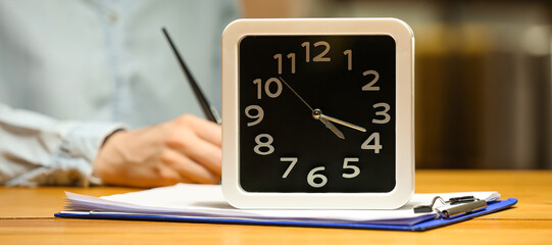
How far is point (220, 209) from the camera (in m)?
0.926
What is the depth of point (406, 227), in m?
0.908
